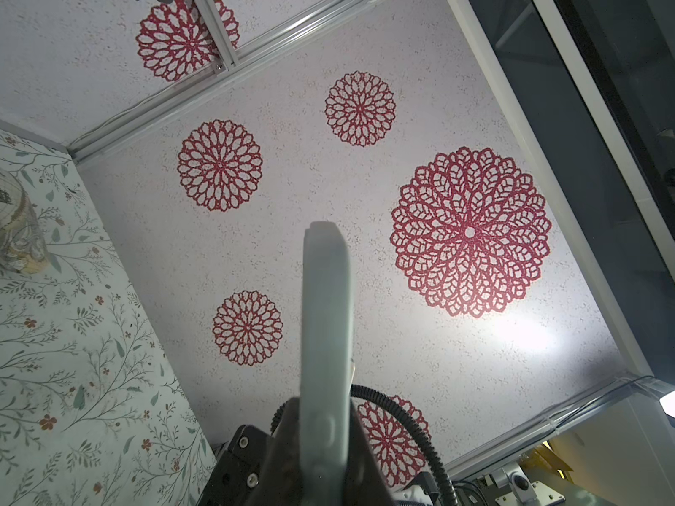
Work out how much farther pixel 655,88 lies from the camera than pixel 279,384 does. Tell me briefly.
Pixel 655,88 is farther by 130.0 cm.
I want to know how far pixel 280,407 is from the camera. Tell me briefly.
The camera is 68.6 cm from pixel 280,407.
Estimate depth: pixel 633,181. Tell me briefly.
I'd estimate 161.6 cm.
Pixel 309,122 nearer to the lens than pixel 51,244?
nope
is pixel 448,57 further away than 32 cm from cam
yep
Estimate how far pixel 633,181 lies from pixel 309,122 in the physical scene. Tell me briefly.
That's roughly 188.7 cm.
